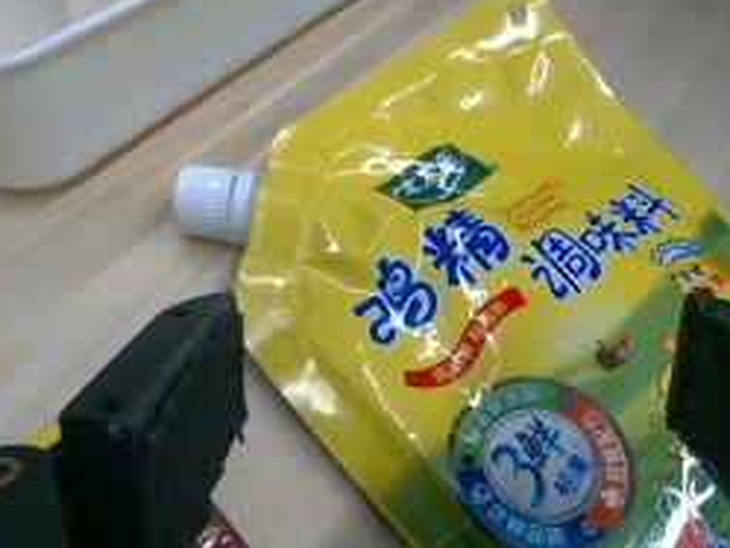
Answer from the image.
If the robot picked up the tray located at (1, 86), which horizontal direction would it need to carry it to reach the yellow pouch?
right
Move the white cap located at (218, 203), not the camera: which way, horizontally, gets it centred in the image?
right
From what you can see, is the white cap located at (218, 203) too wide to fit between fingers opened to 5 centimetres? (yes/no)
No
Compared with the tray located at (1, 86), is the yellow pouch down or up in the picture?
down
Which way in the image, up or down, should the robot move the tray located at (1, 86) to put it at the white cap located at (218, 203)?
down
